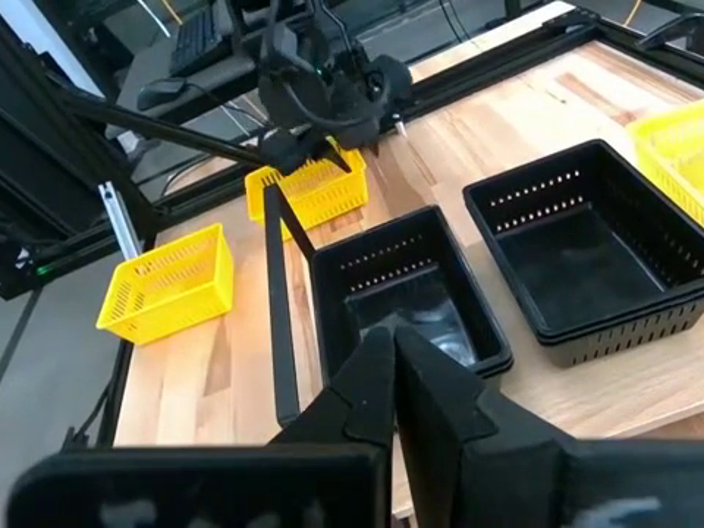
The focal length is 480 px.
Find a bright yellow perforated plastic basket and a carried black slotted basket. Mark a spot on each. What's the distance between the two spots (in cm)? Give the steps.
Bright yellow perforated plastic basket: at (326, 191), depth ≈ 57.8 cm
Carried black slotted basket: at (619, 272), depth ≈ 35.0 cm
Gap across the image ≈ 24.8 cm
Depth gap = 57.8 - 35.0 = 22.8 cm
Distance = √(gap across the image² + depth gap²) = √(24.8² + 22.8²) = 33.7 cm
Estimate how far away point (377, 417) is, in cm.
6.5
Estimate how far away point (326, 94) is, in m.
0.445
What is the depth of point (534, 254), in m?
0.385
